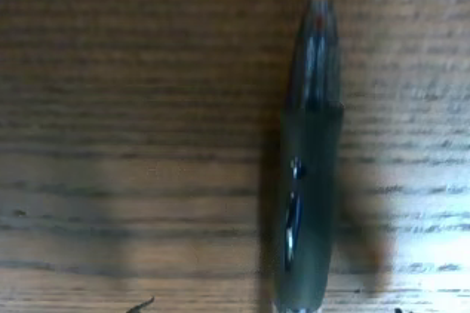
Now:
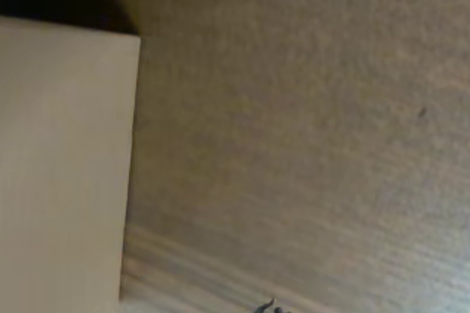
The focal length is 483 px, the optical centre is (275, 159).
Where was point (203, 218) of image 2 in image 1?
out of view
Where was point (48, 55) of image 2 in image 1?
out of view
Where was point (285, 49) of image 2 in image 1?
out of view
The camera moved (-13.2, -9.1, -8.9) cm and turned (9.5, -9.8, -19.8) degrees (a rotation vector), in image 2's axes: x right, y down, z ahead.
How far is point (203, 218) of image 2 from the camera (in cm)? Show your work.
Same point in image 1: out of view, so can't triangulate
Depth ≈ 22.1 cm
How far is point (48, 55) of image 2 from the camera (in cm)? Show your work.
Same point in image 1: out of view, so can't triangulate
Depth ≈ 16.7 cm
